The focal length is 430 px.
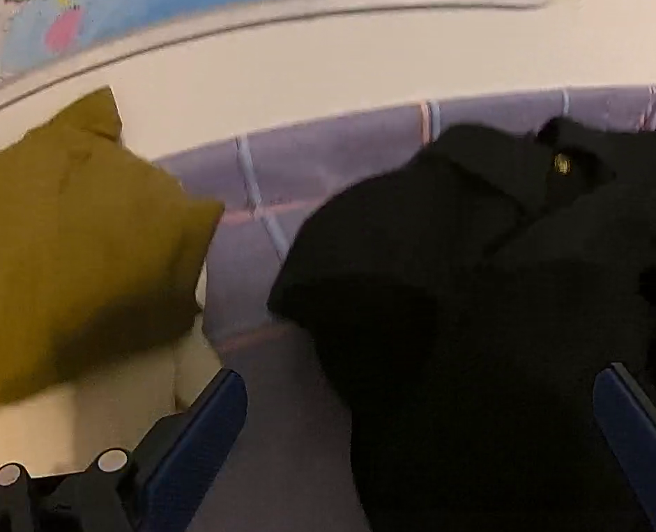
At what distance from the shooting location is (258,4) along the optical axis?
30.1cm

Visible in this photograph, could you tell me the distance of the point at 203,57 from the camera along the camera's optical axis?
0.316m

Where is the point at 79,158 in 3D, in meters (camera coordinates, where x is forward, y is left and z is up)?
(0.237, 0.162, 0.064)

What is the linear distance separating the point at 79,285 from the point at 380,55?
316mm

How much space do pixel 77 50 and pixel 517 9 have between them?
0.417m

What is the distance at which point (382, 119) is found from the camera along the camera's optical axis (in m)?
0.378

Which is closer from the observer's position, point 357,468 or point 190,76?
point 357,468

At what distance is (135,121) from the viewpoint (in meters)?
0.331

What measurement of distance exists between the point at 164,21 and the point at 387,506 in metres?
0.357

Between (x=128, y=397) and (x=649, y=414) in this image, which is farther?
(x=128, y=397)

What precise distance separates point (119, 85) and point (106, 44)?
3.8cm

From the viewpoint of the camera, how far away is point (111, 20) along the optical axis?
273 millimetres

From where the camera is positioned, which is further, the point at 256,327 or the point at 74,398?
the point at 256,327

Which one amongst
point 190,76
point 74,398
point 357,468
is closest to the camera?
point 74,398

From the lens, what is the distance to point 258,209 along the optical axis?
1.180 ft

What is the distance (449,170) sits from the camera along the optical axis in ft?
1.035

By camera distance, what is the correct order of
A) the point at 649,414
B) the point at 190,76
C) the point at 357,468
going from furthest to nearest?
the point at 190,76, the point at 357,468, the point at 649,414

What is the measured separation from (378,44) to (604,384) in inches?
13.68

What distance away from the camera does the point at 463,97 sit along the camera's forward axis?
1.291 feet

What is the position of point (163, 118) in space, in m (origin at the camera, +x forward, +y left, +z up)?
(0.338, 0.146, 0.122)

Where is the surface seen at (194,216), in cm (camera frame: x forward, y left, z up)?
(18.4, 6.0, 2.1)

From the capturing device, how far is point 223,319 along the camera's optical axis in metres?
0.266

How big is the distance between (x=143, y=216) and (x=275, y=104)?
21.4 cm
